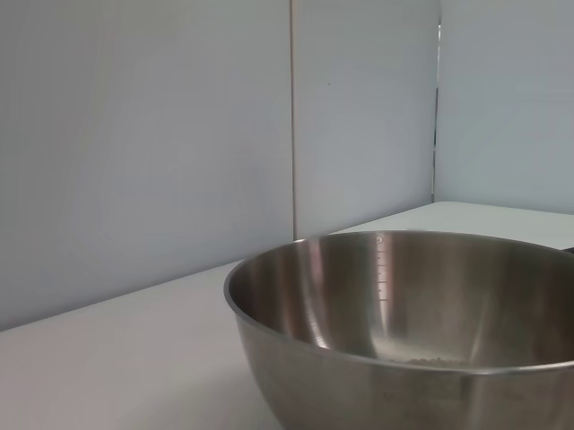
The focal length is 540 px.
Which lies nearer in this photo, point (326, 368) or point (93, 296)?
point (326, 368)

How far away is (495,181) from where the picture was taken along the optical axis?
3.009 feet

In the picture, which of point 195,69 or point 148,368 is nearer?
point 148,368

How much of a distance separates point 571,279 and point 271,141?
0.42 meters

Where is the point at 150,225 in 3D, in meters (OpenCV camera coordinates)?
(-0.135, 0.008, 0.565)

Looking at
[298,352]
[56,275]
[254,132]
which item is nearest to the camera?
[298,352]

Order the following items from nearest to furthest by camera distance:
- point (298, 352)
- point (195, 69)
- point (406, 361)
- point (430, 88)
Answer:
point (298, 352) < point (406, 361) < point (195, 69) < point (430, 88)

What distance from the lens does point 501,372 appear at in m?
0.20

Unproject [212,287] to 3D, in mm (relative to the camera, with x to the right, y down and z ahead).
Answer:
(-72, 73, 570)

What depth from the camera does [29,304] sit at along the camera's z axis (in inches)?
19.36

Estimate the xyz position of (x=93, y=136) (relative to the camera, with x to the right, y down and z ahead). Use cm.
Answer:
(-17.3, -7.5, 50.7)

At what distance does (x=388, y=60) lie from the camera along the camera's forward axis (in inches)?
32.75

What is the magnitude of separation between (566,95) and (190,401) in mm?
729

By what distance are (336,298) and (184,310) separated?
0.18 metres

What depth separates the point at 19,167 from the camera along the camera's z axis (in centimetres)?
46.6

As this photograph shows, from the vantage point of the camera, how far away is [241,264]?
0.33 metres

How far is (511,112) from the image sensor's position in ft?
2.88

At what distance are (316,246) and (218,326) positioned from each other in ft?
0.45

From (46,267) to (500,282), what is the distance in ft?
1.25

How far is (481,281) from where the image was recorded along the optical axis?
0.37 m

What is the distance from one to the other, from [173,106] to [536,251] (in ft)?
1.22

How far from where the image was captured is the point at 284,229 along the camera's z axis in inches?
28.14

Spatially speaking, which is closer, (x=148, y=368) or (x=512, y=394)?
(x=512, y=394)
